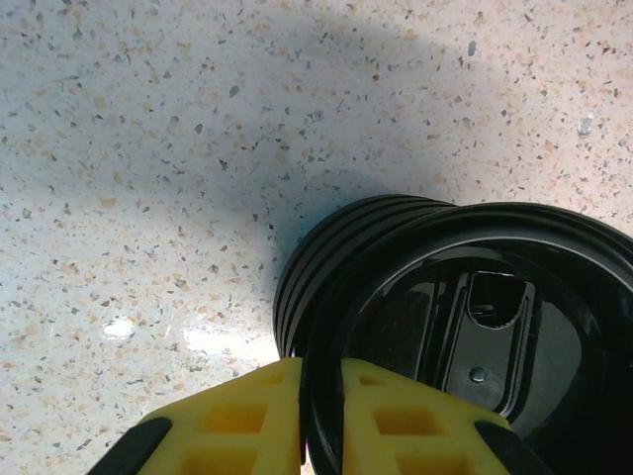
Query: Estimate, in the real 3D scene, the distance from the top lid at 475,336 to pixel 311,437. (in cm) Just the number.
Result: 5.1
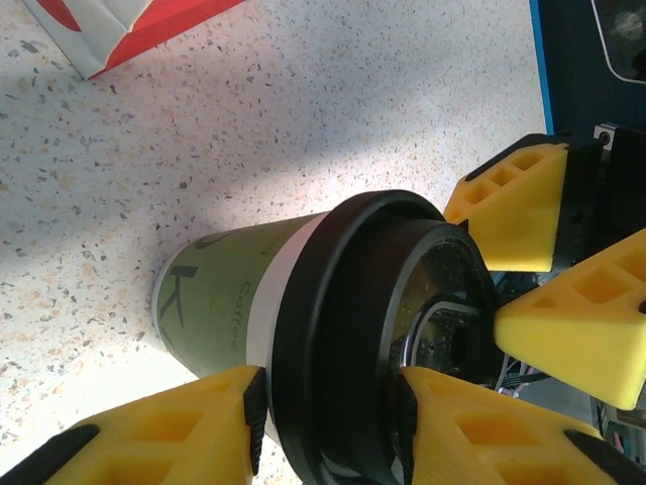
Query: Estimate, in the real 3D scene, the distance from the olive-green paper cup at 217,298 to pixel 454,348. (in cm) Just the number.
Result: 7.5
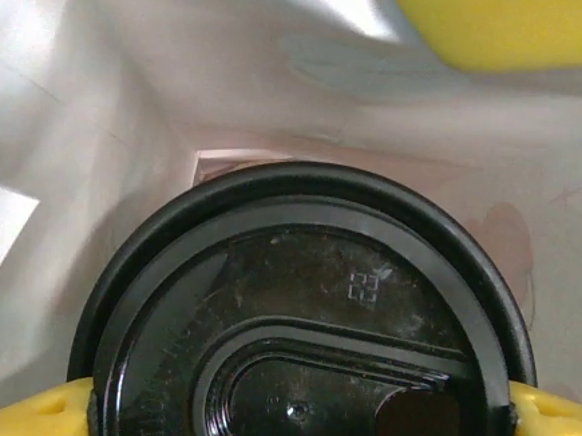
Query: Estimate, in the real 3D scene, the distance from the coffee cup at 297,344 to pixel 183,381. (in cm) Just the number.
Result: 1.9
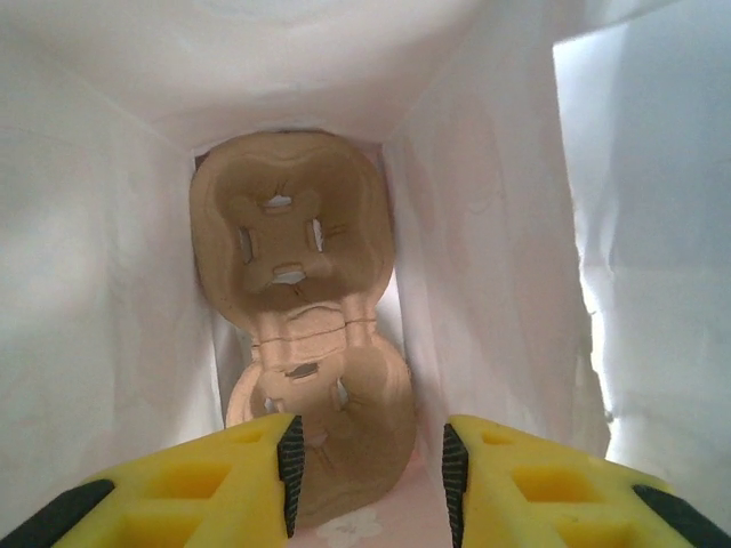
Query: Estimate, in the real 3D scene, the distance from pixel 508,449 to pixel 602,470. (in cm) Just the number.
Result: 1.4
